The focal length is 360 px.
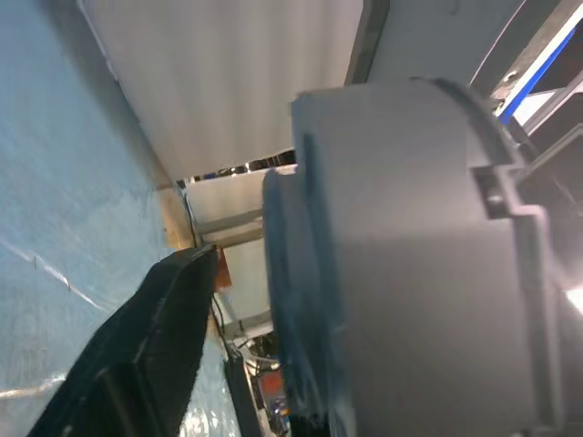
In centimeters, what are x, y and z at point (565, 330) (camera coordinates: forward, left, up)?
(6.1, -4.7, -1.8)

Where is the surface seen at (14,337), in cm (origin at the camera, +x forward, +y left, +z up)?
(15.9, 12.6, -5.0)

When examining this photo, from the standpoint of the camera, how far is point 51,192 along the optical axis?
0.782ft

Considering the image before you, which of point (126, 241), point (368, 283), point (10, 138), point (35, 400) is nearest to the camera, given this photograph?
point (368, 283)

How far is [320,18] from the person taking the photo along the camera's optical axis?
653 mm

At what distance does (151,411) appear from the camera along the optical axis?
0.211ft

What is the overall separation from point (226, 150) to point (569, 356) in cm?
92.6

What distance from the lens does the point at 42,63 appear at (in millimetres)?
295

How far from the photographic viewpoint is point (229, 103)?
791 mm

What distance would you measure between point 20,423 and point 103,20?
0.608 m

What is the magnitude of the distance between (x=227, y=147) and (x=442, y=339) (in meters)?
0.912

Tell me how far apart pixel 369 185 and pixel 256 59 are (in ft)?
2.378

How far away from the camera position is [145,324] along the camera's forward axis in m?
0.065

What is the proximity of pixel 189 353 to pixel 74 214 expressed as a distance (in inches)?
9.29

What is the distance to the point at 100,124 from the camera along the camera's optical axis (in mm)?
436

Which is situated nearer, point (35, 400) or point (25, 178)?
point (35, 400)

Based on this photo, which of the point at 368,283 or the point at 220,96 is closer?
the point at 368,283

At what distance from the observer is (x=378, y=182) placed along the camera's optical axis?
2.50 inches

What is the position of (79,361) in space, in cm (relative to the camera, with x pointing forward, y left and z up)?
(6.2, 3.8, -2.4)

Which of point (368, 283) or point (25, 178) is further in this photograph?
point (25, 178)

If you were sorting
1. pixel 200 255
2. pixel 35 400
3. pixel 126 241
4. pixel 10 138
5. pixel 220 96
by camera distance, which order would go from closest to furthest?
pixel 200 255 < pixel 35 400 < pixel 10 138 < pixel 126 241 < pixel 220 96

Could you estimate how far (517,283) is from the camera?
0.198ft

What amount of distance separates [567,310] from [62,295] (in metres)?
0.240
